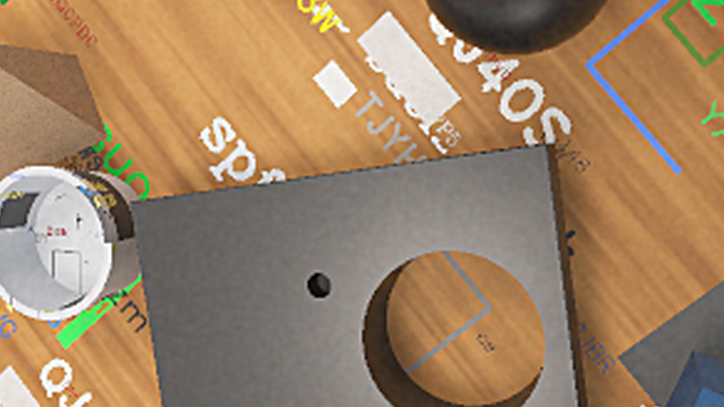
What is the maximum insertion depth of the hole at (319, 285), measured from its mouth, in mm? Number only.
10
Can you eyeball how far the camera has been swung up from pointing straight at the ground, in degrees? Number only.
17
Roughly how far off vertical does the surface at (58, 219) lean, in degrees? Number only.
90
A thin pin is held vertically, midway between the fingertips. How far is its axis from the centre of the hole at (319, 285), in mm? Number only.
76
